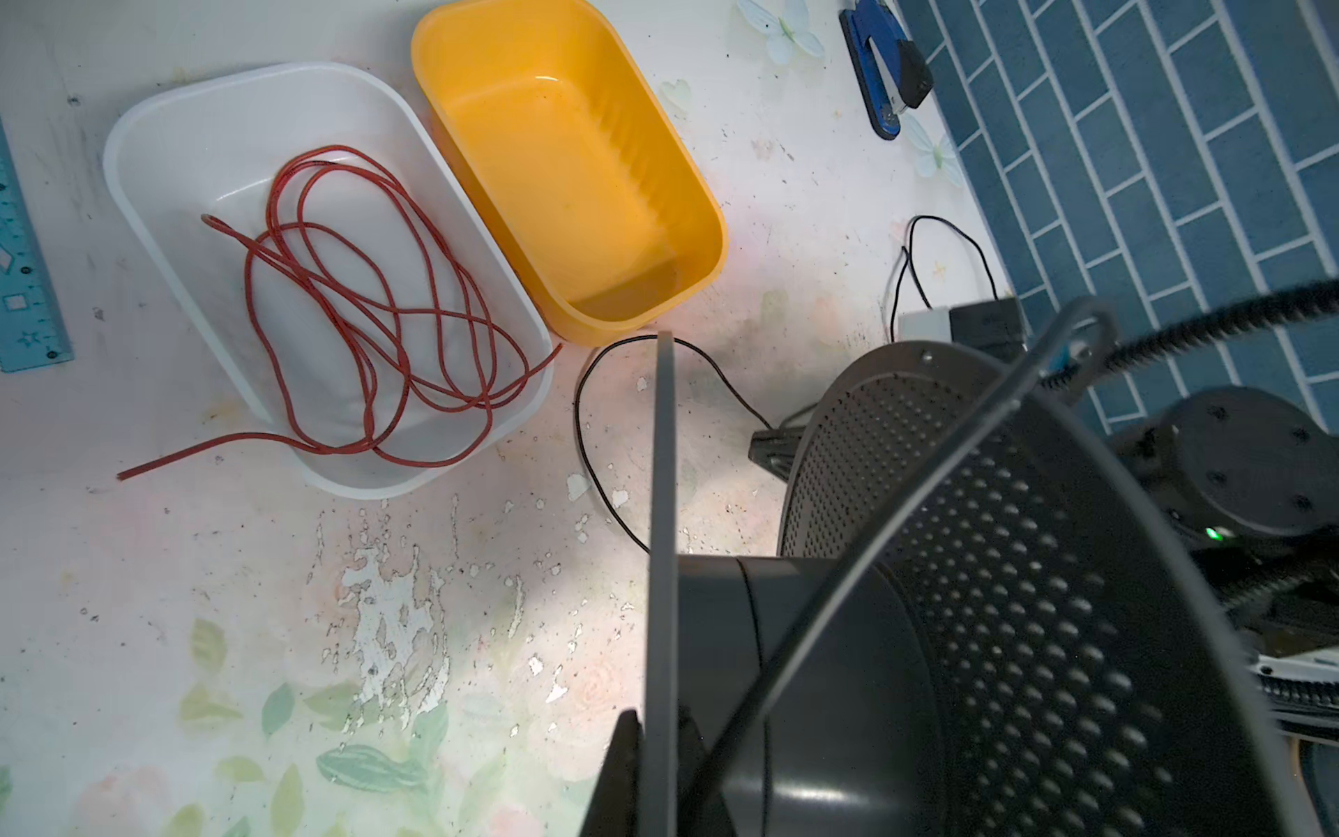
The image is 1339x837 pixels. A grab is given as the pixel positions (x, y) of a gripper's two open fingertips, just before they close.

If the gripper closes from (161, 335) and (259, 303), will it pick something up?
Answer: Yes

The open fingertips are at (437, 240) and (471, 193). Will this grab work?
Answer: No

